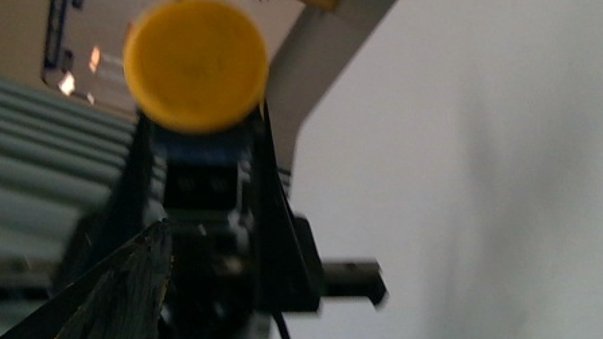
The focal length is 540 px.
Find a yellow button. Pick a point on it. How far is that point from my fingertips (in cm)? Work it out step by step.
Where the fingertips would meet: at (383, 238), depth ≈ 10.0 cm
Yellow button: at (195, 57), depth ≈ 13.3 cm
Ahead = object depth - fingertip depth = 13.3 - 10.0 = 3.3 cm
Right of the fingertips ≈ -4.4 cm
Down from the fingertips ≈ -3.8 cm
Distance = sqrt(ahead^2 + right^2 + down^2) = sqrt(3.3^2 + (-4.4)^2 + (-3.8)^2) = 6.7 cm
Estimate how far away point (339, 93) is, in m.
0.792
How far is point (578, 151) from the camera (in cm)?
32.5
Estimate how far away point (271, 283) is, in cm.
20.2
